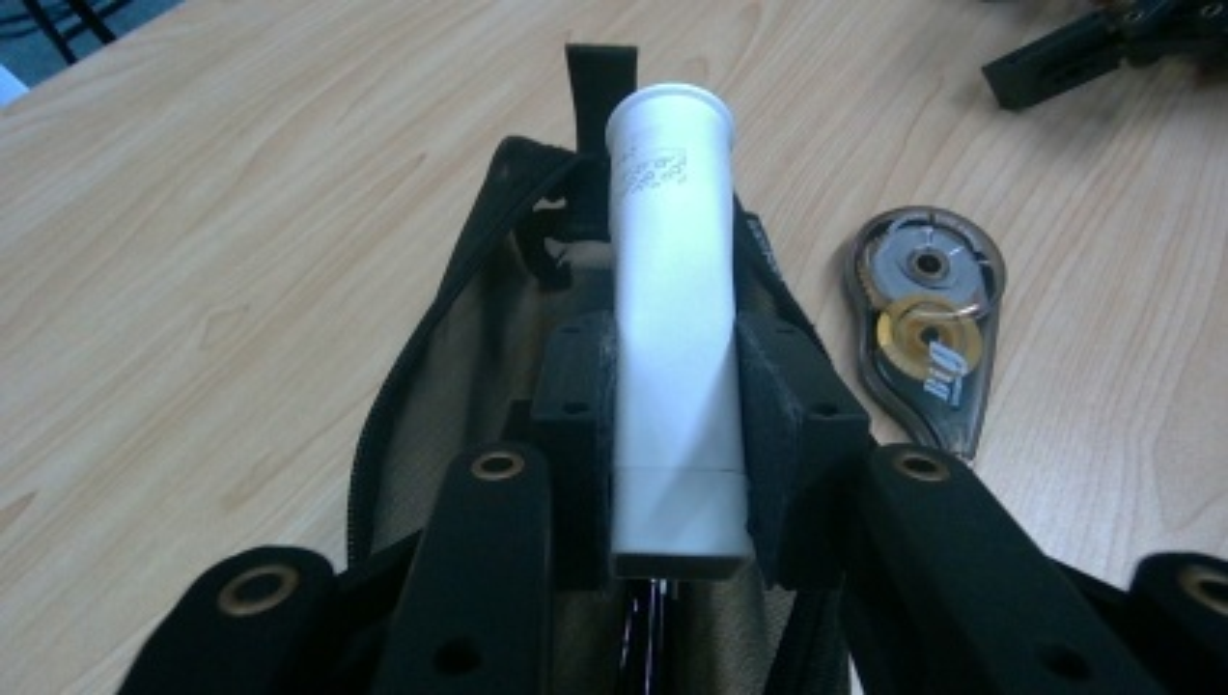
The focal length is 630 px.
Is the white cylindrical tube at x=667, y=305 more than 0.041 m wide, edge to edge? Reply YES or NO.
NO
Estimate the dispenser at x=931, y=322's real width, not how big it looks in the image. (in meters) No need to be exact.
around 0.04 m
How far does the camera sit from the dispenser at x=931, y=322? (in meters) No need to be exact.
around 0.19 m
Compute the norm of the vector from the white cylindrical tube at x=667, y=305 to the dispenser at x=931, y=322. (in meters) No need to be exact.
around 0.12 m
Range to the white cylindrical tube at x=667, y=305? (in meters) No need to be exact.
around 0.11 m
